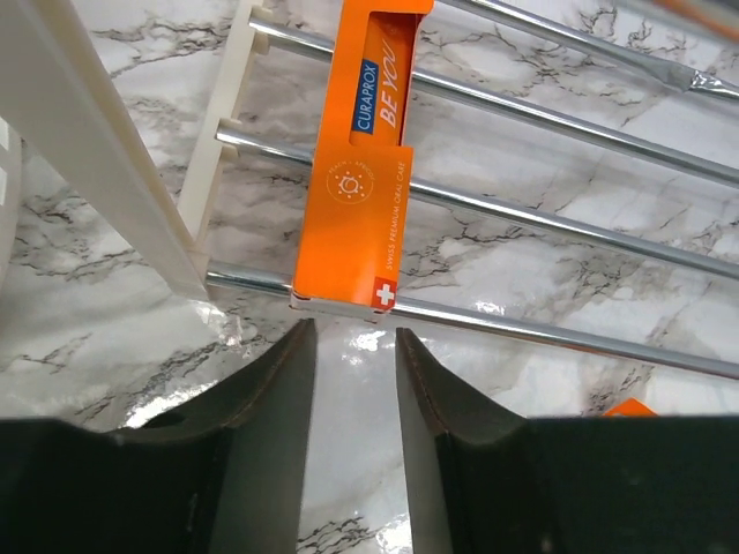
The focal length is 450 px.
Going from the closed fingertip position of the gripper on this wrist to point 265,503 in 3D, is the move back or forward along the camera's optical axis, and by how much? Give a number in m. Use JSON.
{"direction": "back", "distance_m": 0.060}

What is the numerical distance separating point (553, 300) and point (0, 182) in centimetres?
24.8

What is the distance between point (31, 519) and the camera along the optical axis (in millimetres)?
35

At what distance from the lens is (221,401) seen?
0.086m

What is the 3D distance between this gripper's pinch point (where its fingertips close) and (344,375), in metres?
0.063

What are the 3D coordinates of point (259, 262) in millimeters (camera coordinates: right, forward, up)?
(-53, 210, 9)

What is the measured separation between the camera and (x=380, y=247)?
156 mm

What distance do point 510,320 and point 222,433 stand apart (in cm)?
18.8

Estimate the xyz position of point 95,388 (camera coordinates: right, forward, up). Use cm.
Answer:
(-11.3, 18.3, -4.3)

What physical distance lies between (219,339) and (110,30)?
0.523 ft

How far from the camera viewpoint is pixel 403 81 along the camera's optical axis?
0.601ft

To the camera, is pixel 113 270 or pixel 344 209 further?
pixel 113 270

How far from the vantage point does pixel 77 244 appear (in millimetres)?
192

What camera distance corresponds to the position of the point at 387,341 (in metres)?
0.215

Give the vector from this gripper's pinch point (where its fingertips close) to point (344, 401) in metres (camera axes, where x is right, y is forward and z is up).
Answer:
(-0.006, 0.056, -0.035)

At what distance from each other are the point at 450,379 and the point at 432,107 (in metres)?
0.191

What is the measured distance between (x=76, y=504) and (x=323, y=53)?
0.722ft

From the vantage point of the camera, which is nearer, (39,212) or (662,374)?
(39,212)

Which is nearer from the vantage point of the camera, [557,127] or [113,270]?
[113,270]

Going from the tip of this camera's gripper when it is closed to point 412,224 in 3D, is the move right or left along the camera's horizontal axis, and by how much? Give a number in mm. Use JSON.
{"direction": "right", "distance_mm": 27}

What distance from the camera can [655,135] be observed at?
11.09 inches

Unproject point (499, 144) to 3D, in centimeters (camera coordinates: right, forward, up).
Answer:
(7.1, 25.4, 7.7)

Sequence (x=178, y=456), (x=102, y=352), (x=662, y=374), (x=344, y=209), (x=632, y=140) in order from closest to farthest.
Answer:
(x=178, y=456) < (x=344, y=209) < (x=102, y=352) < (x=662, y=374) < (x=632, y=140)

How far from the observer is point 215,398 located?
0.088 meters

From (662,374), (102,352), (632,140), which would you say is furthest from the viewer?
(632,140)

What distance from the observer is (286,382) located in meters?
0.110

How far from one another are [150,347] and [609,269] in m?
0.238
